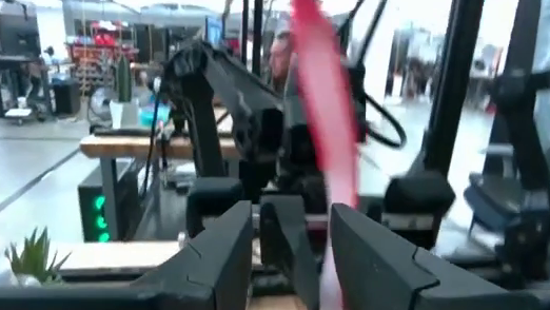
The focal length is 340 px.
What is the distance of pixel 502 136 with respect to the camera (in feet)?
8.011

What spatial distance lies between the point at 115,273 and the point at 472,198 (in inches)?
81.44

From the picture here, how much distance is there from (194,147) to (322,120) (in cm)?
43.0

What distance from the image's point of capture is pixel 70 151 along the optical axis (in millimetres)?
3918

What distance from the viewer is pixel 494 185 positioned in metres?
1.994

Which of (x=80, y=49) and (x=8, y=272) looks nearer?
(x=8, y=272)

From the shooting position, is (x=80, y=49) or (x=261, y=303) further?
(x=80, y=49)

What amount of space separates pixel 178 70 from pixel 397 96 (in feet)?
18.162

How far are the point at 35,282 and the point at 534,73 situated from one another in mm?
842

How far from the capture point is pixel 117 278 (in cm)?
60.1

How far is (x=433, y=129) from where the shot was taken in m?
0.560

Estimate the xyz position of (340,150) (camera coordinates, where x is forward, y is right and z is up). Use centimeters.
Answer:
(16.0, 3.0, 0.2)

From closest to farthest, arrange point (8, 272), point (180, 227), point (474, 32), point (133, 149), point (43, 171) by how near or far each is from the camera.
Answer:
point (8, 272), point (474, 32), point (133, 149), point (180, 227), point (43, 171)

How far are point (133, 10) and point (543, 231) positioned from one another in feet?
18.536

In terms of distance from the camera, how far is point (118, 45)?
5239 millimetres

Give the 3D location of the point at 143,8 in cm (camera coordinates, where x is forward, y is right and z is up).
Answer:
(507.8, -196.9, 218.8)

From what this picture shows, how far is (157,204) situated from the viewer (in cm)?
254.1

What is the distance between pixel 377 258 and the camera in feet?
0.237

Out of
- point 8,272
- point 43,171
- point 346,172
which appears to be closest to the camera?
point 346,172

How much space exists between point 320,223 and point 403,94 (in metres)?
5.794

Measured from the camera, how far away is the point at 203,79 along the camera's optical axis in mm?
537

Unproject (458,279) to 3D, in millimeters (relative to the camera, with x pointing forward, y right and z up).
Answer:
(61, 33, -22)

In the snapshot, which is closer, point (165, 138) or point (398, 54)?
point (165, 138)
